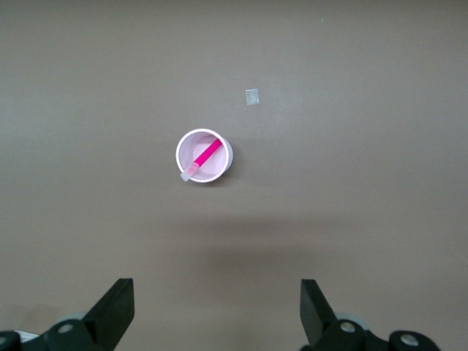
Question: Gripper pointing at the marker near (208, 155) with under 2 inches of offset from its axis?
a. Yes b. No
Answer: b

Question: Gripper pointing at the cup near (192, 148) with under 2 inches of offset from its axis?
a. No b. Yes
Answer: a

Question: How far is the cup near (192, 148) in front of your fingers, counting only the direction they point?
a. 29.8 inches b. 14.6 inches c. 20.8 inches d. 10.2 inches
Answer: b

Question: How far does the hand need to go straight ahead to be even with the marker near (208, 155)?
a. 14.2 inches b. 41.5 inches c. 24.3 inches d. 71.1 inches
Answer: a

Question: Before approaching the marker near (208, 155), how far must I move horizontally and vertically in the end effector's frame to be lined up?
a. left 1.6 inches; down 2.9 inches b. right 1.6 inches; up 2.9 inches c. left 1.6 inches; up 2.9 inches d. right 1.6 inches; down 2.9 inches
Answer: c

